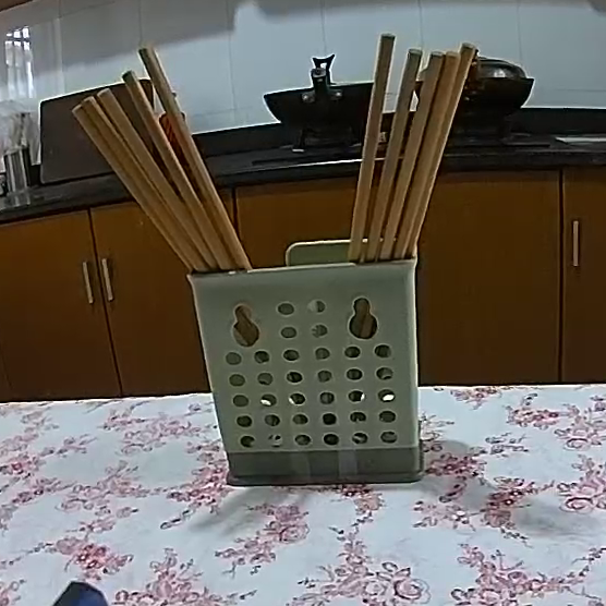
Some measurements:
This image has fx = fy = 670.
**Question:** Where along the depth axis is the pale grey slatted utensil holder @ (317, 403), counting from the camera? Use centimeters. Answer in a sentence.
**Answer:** The depth of the pale grey slatted utensil holder @ (317, 403) is 40.9 cm.

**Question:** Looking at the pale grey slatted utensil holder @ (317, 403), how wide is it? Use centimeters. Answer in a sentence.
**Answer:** The breadth of the pale grey slatted utensil holder @ (317, 403) is about 12.7 cm.

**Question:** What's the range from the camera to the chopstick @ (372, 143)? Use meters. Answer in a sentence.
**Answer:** The z-distance from the camera to the chopstick @ (372, 143) is 0.322 m.

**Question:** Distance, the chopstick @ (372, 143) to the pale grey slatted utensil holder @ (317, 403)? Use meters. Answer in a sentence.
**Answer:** The distance of the chopstick @ (372, 143) from the pale grey slatted utensil holder @ (317, 403) is about 0.162 m.

